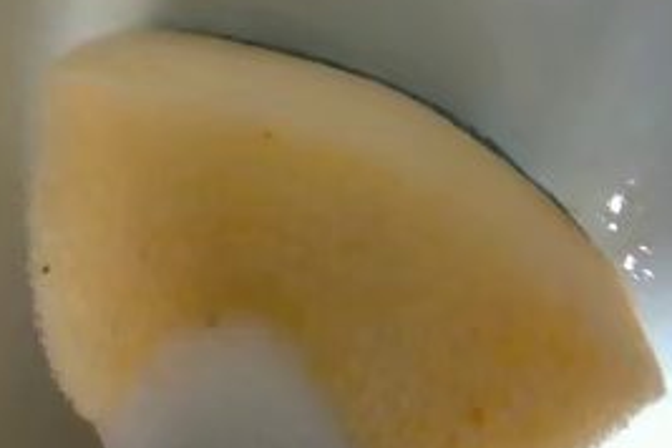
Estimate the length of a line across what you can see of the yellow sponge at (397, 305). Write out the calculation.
Real span ≈ 8.6 cm
Edges: (31, 184), (661, 393)
Span in the image = √((661 − 31)² + (393 − 184)²) = 664 px
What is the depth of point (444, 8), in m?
0.097
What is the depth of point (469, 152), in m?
0.101
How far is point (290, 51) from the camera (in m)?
0.098
